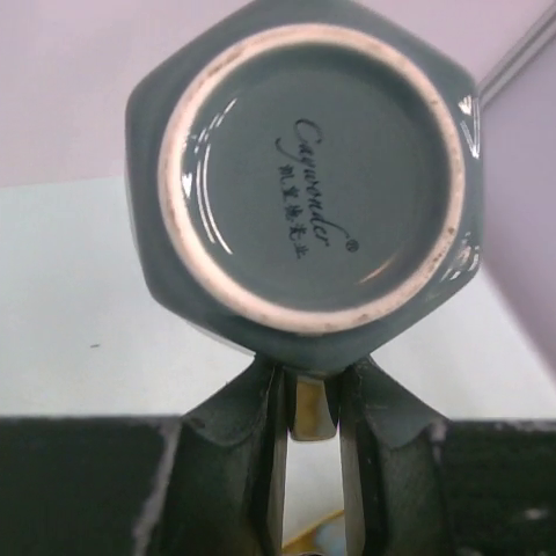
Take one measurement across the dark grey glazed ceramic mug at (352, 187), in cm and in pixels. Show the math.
True size ≈ 5.4 cm
Edge pixels: (127, 187), (481, 187)
Size in the image = 481 - 127 = 354 px
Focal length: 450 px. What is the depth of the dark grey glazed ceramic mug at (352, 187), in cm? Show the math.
Depth = focal length * true size / size in the image = 450 * 5.4 / 354 = 6.9 cm
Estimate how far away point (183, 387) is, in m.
0.429
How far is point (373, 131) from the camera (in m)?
0.069
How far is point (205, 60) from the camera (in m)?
0.065
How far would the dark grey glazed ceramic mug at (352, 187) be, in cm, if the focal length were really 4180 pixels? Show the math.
Depth = focal length * true size / size in the image = 4180 * 5.4 / 354 = 63.8 cm
